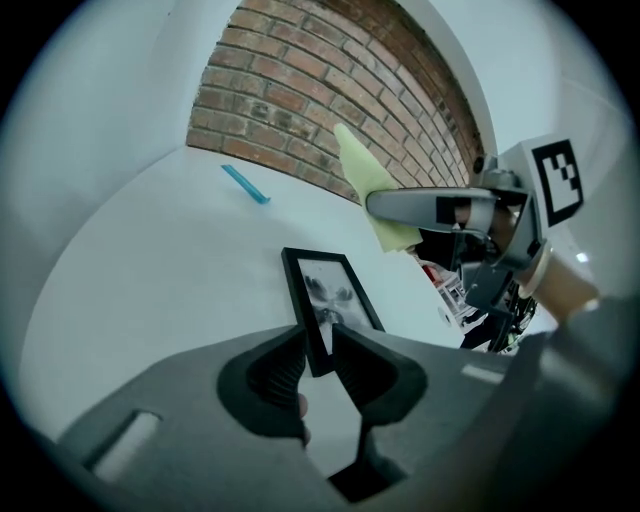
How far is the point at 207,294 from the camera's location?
0.391ft

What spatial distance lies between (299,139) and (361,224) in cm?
32.2

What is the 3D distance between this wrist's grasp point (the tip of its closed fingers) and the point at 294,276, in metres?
0.077

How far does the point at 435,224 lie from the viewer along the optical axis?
95 mm

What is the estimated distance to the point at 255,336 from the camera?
7.5cm

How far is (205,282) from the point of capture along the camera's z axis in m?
0.125

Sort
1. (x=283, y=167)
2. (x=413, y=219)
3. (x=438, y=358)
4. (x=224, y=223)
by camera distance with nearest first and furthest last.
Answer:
(x=438, y=358) → (x=413, y=219) → (x=224, y=223) → (x=283, y=167)

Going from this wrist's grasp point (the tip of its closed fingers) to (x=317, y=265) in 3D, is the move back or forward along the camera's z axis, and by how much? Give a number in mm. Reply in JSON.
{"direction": "forward", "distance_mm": 101}

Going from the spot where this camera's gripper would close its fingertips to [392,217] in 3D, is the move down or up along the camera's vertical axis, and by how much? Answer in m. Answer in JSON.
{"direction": "up", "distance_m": 0.085}

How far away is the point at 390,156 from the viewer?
0.490 m

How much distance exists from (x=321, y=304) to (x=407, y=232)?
120 mm

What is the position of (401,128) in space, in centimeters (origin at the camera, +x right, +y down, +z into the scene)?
(29.7, -45.2, 41.2)

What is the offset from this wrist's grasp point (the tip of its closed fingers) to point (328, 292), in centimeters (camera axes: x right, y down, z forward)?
(0.4, -0.4, 7.7)

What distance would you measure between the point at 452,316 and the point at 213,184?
2.340 ft

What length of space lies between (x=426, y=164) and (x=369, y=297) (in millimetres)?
702

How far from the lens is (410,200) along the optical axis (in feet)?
0.338

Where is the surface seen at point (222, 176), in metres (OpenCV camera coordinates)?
(-0.205, -0.163, 0.268)

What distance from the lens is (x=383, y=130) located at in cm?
41.2

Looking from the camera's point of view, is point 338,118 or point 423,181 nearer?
point 338,118

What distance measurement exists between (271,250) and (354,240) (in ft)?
0.696

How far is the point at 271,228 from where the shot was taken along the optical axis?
0.757 feet

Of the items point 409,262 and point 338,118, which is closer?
point 338,118

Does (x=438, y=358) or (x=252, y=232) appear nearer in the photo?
(x=438, y=358)

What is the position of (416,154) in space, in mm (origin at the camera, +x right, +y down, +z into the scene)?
(407, -414, 501)

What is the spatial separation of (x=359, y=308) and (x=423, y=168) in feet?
2.387

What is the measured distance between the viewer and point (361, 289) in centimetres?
21.8

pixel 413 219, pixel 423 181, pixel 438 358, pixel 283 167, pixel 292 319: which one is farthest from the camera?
pixel 423 181
